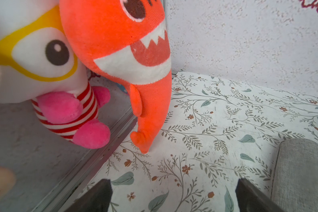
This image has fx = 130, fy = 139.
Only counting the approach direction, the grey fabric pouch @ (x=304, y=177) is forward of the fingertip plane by 2.0 in.
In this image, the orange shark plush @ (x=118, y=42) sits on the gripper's left.
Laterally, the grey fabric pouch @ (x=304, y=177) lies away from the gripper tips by 6.3 in to the right.
